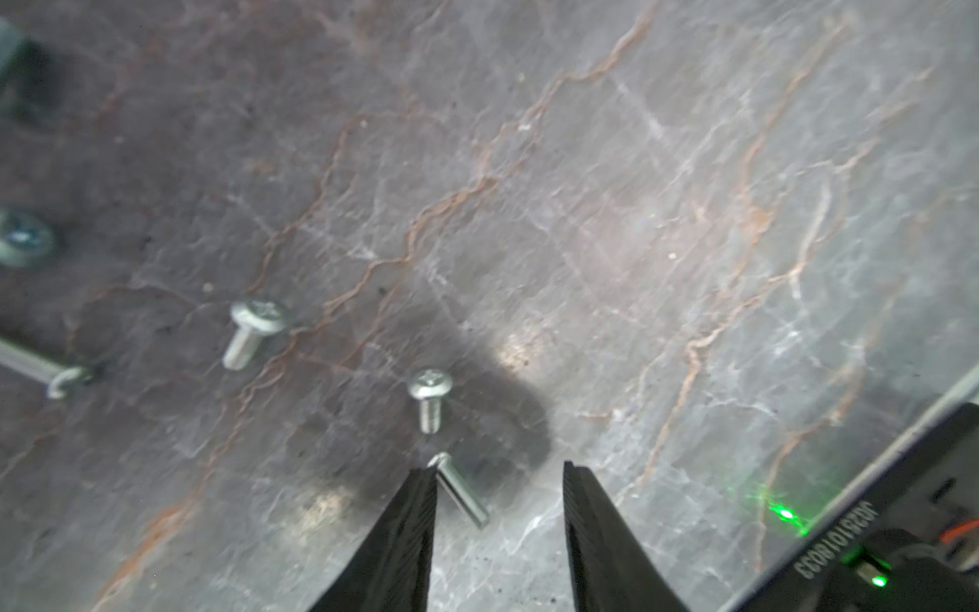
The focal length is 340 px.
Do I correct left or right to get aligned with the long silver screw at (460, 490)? Left, that's it.
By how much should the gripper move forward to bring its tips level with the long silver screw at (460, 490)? 0.005 meters from the fingertips.
